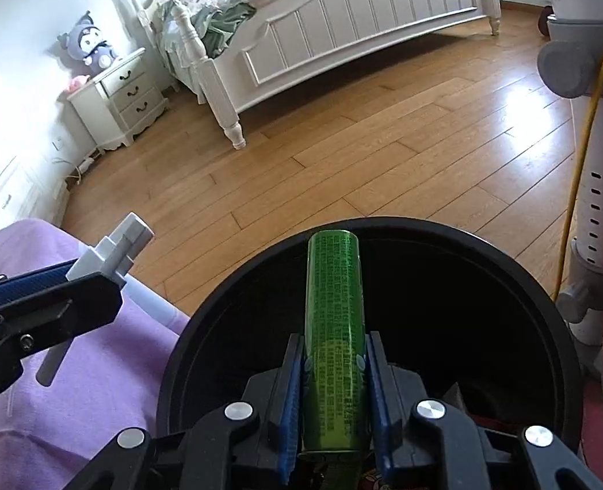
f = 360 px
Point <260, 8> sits 124.2 cm from the camera.
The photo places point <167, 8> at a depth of 250.8 cm.
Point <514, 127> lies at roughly 101.8 cm from the camera.
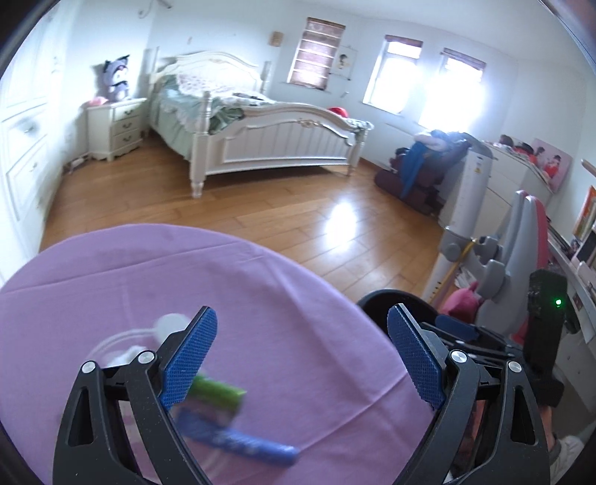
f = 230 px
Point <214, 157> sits 134.7 cm from the camera.
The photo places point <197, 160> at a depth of 125.1 cm.
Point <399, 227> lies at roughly 183.1 cm from the camera.
